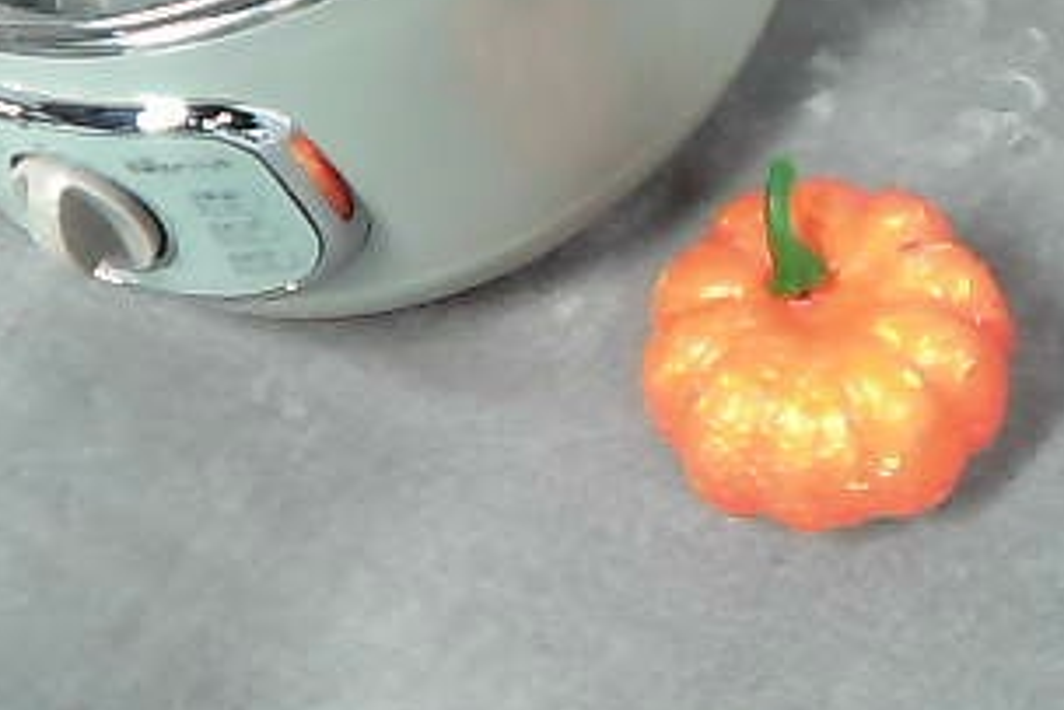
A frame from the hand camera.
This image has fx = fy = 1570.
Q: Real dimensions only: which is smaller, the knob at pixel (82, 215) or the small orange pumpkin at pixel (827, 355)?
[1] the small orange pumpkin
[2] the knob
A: 2
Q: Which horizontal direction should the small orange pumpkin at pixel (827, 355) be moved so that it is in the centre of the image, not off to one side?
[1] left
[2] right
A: 1
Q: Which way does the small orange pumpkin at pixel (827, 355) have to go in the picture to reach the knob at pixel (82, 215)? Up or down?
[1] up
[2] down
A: 1
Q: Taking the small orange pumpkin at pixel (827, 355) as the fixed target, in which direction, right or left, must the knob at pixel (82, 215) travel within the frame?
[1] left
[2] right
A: 2
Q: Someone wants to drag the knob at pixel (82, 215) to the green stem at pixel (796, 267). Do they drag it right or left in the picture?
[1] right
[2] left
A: 1
